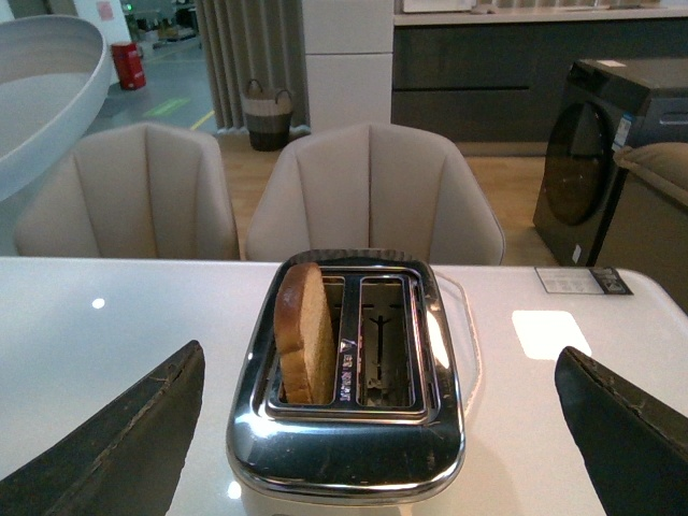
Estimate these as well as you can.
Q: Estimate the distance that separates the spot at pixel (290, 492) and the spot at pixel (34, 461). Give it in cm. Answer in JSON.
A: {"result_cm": 20.2}
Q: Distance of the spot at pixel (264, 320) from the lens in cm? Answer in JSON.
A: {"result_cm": 35.5}
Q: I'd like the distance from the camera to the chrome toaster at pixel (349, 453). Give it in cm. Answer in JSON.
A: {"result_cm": 25.2}
